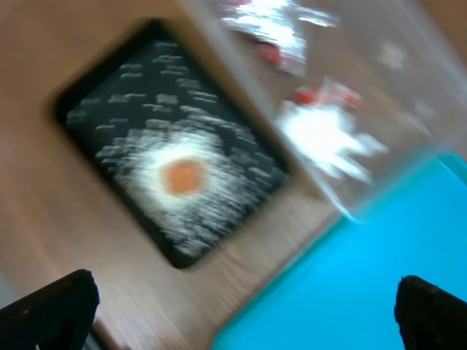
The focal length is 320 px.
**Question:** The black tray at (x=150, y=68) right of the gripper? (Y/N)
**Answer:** N

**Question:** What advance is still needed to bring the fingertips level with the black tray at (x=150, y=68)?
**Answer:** The black tray at (x=150, y=68) is 36.5 cm ahead.

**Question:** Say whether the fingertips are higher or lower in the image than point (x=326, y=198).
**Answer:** In the image, the fingertips appear lower than point (x=326, y=198).

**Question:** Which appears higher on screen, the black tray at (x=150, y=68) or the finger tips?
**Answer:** In the picture, the black tray at (x=150, y=68) appears higher than the finger tips.

